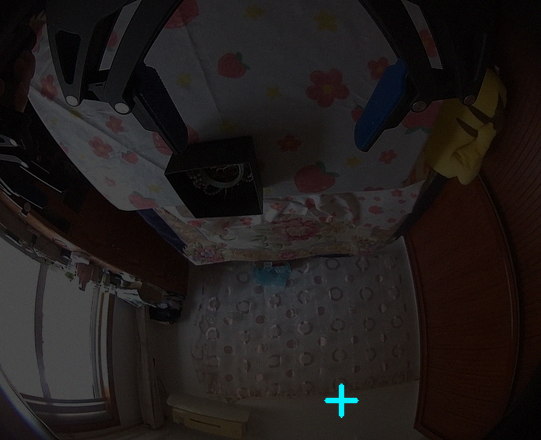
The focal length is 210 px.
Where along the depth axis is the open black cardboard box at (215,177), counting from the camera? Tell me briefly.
0.329 m or so.
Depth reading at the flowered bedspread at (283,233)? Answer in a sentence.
Its depth is about 1.188 m.
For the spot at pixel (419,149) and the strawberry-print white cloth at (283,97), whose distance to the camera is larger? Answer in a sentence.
That's the spot at pixel (419,149).
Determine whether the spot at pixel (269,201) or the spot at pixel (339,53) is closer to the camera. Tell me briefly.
Going with the spot at pixel (339,53).
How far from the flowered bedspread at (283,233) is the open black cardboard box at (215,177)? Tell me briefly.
Just about 0.894 m.
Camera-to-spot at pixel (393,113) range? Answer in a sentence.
It's roughly 0.069 m from the lens.
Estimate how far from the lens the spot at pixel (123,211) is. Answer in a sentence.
I'd say 1.333 m.
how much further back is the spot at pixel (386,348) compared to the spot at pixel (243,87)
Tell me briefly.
About 1.255 m.
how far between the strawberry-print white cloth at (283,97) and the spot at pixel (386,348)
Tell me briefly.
approx 2.252 m
